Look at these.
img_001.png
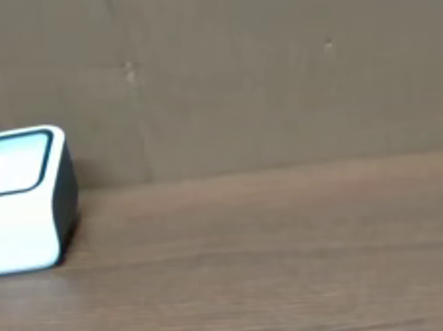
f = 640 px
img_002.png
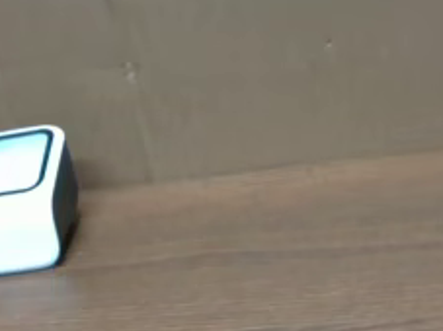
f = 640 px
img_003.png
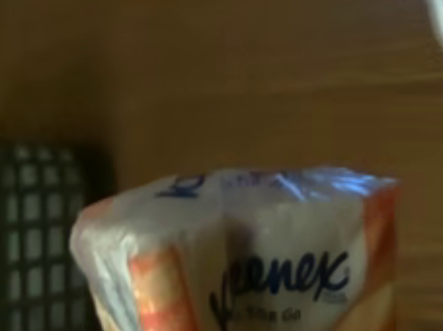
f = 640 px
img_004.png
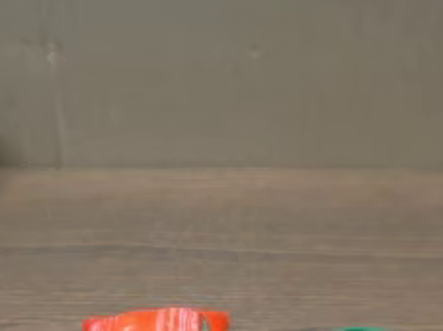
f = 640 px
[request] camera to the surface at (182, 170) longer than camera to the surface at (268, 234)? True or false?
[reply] True
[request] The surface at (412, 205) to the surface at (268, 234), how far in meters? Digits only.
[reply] 0.139
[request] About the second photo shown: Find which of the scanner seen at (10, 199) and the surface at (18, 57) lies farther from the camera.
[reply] surface at (18, 57)
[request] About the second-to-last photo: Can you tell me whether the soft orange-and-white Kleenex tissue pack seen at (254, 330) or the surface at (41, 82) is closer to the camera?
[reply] soft orange-and-white Kleenex tissue pack seen at (254, 330)
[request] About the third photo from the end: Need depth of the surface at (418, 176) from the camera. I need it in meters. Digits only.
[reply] 0.571
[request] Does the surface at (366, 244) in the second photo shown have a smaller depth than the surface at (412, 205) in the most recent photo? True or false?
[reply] True
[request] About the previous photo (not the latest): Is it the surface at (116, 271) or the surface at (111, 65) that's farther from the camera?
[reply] surface at (111, 65)
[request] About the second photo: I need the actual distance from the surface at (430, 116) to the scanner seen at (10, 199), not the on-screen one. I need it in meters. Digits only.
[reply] 0.387
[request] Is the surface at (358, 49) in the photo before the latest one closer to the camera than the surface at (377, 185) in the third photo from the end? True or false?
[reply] True
